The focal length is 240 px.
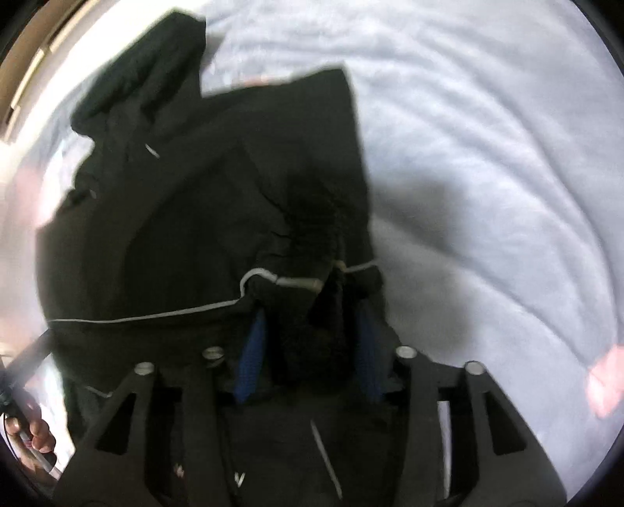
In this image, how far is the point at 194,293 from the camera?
152mm

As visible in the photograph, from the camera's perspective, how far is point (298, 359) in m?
0.107

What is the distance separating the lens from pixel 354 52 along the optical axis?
0.148m

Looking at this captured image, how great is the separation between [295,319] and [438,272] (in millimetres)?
86

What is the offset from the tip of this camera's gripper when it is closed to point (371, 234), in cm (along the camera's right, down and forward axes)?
(3.6, -4.6, 1.2)

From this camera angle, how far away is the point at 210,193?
161 mm

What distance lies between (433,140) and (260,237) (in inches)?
5.09

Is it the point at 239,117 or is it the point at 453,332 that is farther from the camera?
the point at 239,117

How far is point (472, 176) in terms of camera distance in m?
0.119

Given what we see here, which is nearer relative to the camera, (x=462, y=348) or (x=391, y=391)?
(x=391, y=391)

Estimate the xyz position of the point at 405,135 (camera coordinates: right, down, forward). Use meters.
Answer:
(0.062, -0.075, 0.134)

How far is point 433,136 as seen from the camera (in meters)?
0.128

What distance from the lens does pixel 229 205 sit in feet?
0.510

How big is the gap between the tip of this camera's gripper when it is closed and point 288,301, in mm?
23

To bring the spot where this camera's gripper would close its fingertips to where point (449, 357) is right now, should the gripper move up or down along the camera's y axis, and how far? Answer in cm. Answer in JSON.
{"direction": "down", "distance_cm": 2.8}

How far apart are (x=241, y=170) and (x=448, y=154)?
14.0 centimetres

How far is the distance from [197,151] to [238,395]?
0.595 ft

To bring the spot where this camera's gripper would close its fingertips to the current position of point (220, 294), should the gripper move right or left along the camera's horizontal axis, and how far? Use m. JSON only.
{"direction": "left", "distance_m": 0.060}

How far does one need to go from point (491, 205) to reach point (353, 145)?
98 mm

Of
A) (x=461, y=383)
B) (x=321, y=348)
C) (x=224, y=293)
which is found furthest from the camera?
(x=224, y=293)

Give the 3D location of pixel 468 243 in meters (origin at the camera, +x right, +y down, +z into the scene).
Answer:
(0.092, -0.004, 0.117)

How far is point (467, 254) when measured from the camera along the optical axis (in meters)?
0.117

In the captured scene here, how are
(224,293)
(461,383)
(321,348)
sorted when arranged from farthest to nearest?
(224,293), (321,348), (461,383)

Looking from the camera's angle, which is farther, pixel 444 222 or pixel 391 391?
pixel 444 222

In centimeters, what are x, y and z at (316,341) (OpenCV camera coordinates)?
(0.3, 4.3, 10.7)

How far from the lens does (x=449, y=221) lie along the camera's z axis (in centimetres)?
12.2

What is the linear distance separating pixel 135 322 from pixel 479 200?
270 mm
